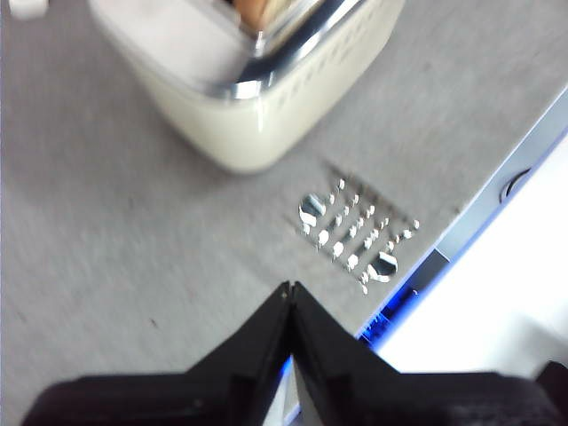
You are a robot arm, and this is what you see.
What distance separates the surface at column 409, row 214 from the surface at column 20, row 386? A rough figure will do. ~406 mm.
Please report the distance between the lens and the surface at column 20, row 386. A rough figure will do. ~372 mm.
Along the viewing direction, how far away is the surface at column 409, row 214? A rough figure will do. ~413 mm.
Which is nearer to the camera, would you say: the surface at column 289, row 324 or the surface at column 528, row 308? The surface at column 289, row 324.
